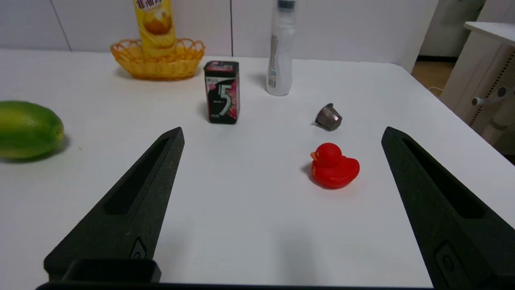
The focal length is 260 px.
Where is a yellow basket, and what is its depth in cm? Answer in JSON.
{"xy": [174, 67], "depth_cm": 47.9}
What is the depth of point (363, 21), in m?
0.568
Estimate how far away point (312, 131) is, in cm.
37.8
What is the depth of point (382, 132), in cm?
38.1
